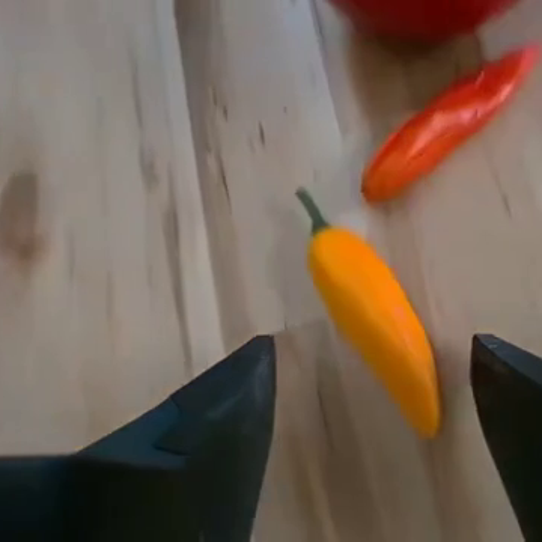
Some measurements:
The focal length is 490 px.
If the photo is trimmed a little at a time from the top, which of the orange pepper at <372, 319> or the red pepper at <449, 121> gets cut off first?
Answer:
The red pepper
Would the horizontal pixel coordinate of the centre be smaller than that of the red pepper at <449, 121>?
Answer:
Yes
